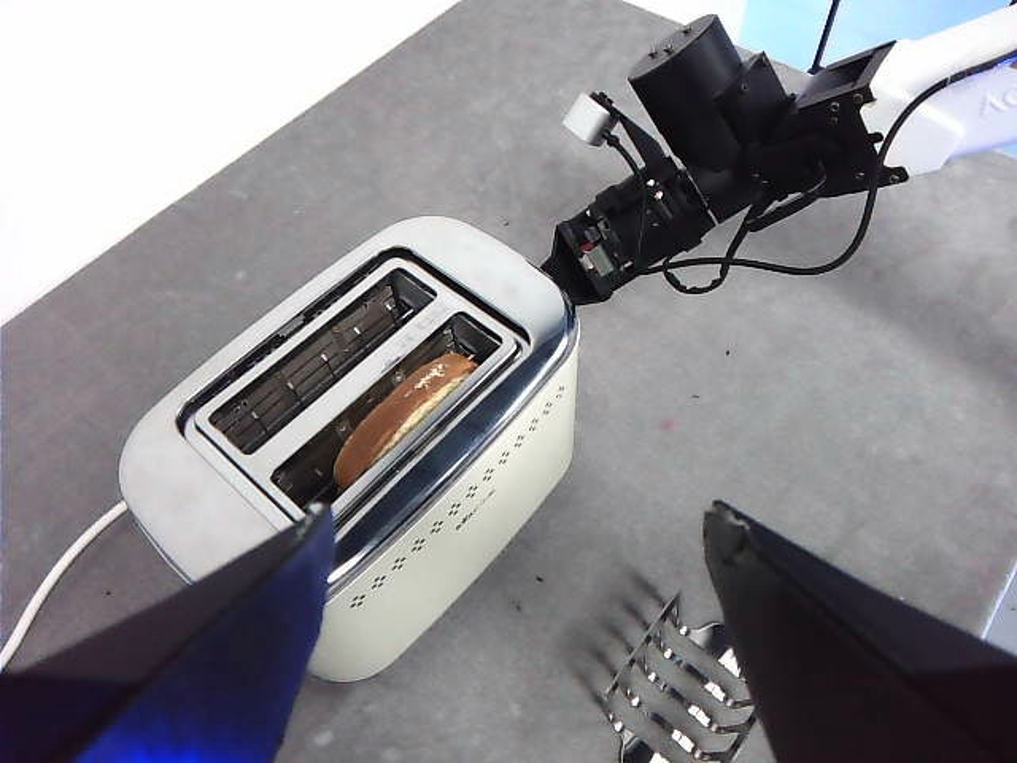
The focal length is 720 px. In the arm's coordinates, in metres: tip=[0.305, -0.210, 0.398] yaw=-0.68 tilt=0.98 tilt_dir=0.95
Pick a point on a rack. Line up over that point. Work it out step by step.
Rack: at (676, 700)
Spot straight below the gripper: below the image
Offset right in the image ≈ 0.069 m
Offset up in the image ≈ 0.050 m
Image right, in the arm's axes = (cos(yaw), sin(yaw)) = (cos(-0.68), sin(-0.68)) = (0.778, -0.629)
Image up, in the arm's axes = (-sin(yaw), cos(yaw)) = (0.629, 0.778)
Move = offset right × image right + offset up × image up = 0.069 × (0.778, -0.629) + 0.050 × (0.629, 0.778) = (0.085, -0.005) m
Goal = tip + move = (0.305, -0.210) + (0.085, -0.005) = (0.390, -0.215) m
Distance to move = √(0.085² + (-0.005)²) = 0.085 m
Lined up to begin with (within 0.02 m)? 0.085 ≥ 0.02, so no
